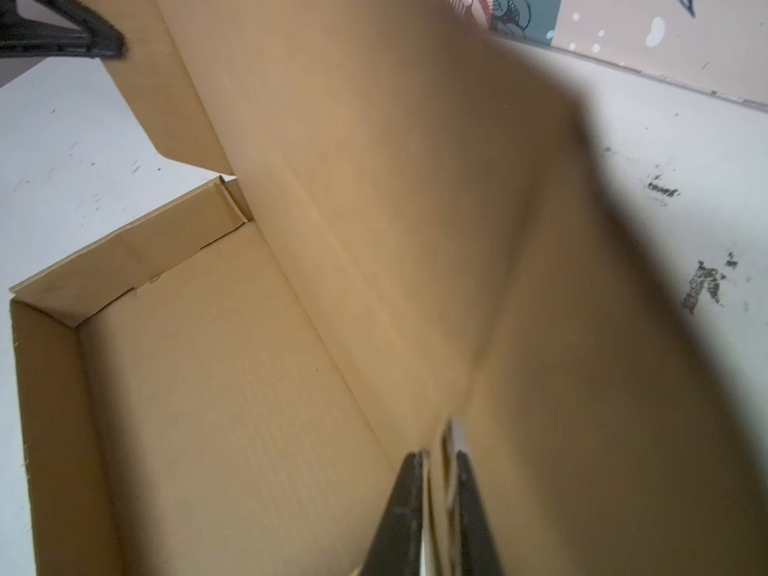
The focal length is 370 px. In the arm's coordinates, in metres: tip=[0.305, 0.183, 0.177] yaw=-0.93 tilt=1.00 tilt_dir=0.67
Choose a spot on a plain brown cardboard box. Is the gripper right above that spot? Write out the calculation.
Plain brown cardboard box: at (240, 358)
Spot straight below the gripper: (442, 483)
Gap right in the picture: about -0.151 m
Gap up in the picture: about 0.077 m
Picture right, in the arm's axes = (cos(yaw), sin(yaw)) = (cos(-0.93), sin(-0.93)) = (0.598, -0.802)
Picture up, in the arm's axes = (-sin(yaw), cos(yaw)) = (0.802, 0.598)
Move = gap right * picture right + gap up * picture up = -0.151 * (0.598, -0.802) + 0.077 * (0.802, 0.598) = (-0.029, 0.167) m
Target = tip + move = (0.305, 0.183) + (-0.029, 0.167) = (0.276, 0.350) m
Length of the move = sqrt((-0.029)^2 + 0.167^2) = 0.169 m
Lined up (within 0.02 m)? 0.169 >= 0.02, so no
